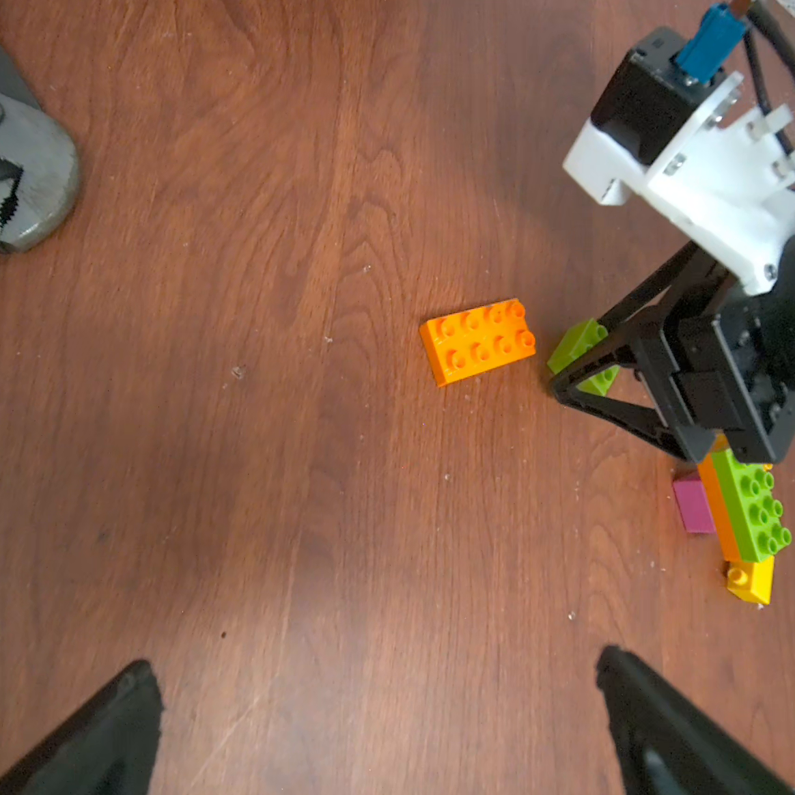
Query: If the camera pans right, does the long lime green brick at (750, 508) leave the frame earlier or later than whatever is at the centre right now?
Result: Later
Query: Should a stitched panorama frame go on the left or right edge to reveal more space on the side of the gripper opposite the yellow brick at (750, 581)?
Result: Left
